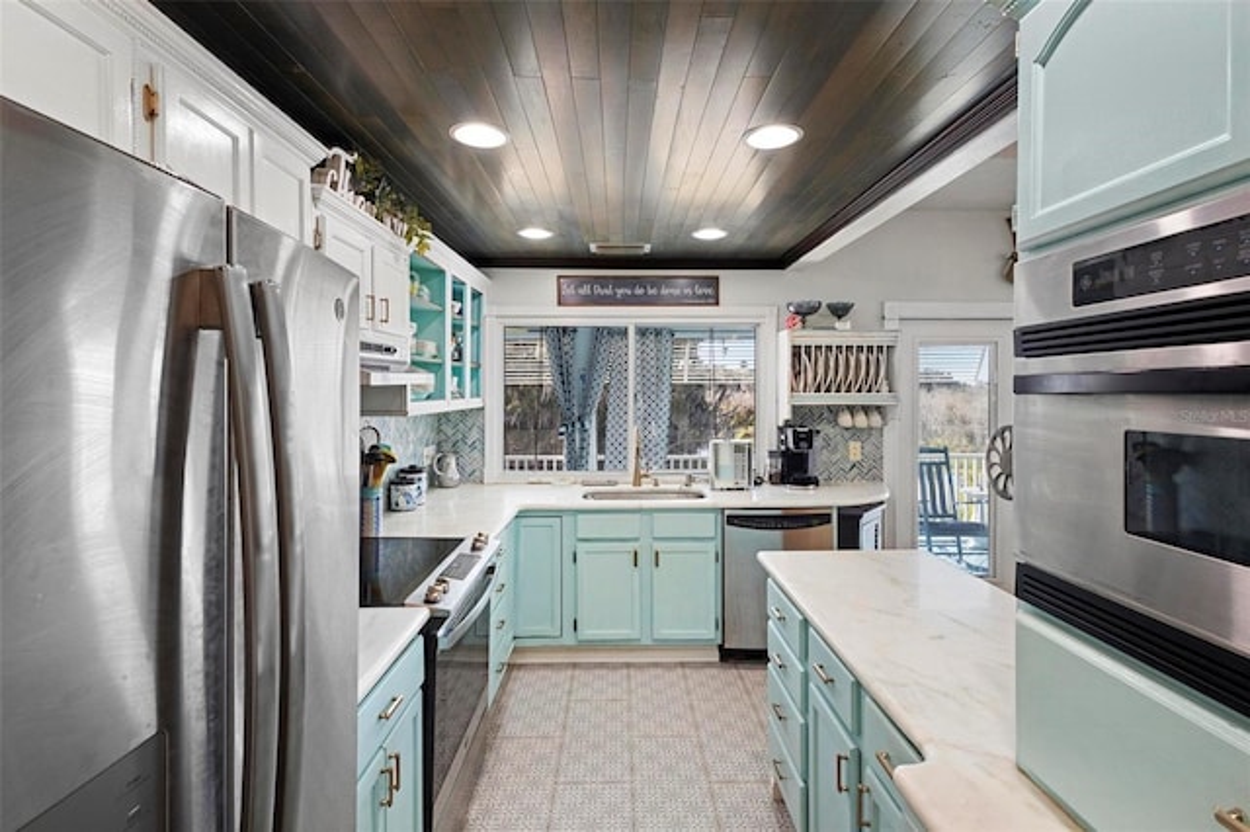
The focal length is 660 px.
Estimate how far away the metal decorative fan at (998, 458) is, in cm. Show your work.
Endpoints: (1002, 425), (1002, 499)
Real span ≈ 22.0 cm
Span in the image = 499 - 425 = 74 px
Distance from the camera = focal length * real span / span in the image = 660 * 22.0 / 74 = 196.2 cm
